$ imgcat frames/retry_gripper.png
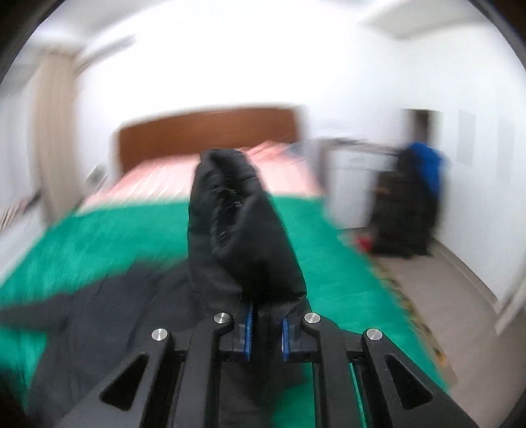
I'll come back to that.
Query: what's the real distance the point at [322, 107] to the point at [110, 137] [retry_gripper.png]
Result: 233 centimetres.
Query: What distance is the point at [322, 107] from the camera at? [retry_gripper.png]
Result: 174 centimetres.
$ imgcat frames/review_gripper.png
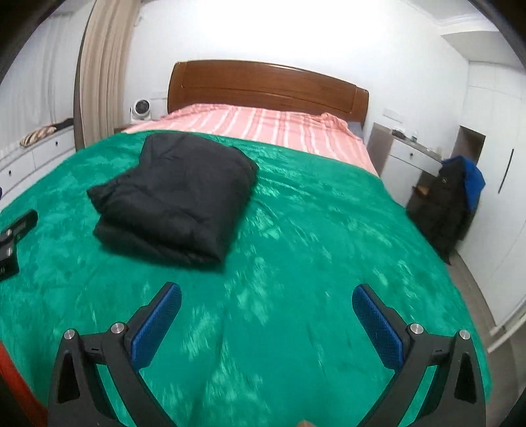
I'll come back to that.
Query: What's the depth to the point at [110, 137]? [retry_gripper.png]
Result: 159 centimetres.
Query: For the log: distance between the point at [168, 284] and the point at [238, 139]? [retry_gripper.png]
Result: 157 centimetres.
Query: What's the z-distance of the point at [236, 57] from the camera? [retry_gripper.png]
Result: 144 centimetres.
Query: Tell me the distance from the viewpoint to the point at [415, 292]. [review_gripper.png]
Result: 35 centimetres.
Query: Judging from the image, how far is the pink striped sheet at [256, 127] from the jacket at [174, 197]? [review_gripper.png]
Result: 123 centimetres.
